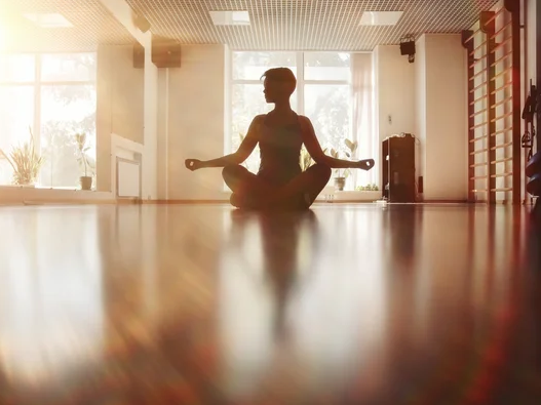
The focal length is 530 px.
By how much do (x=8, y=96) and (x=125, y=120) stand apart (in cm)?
290

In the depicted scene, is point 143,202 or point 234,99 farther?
point 234,99

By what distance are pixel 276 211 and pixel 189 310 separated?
7.10 feet

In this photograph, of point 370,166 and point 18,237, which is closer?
point 18,237

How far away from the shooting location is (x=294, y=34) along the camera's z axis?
9.35m

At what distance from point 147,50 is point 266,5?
2.71 metres

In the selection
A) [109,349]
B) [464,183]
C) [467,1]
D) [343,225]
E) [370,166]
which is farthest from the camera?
[464,183]

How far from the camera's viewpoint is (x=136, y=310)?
27 centimetres

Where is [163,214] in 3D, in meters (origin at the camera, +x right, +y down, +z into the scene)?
(-0.48, 0.06, 2.39)

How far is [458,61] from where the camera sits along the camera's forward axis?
9372 millimetres

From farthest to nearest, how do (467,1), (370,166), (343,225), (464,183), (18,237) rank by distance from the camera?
(464,183) > (467,1) > (370,166) > (343,225) > (18,237)

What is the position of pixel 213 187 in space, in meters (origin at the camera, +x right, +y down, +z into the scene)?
(-1.10, -0.30, 10.16)

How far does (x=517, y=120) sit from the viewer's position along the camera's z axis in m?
6.66

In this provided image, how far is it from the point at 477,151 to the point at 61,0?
6703mm

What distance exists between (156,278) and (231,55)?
1071 centimetres

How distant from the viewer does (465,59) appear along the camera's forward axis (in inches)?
367

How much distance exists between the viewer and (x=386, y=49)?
1010 centimetres

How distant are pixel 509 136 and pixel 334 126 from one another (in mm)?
4242

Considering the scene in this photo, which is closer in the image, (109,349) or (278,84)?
(109,349)

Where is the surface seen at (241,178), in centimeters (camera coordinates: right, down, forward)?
(-14, -12, 262)

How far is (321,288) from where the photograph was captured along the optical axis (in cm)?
34

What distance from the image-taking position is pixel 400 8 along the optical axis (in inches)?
317

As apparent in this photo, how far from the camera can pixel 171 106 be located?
10.2 m
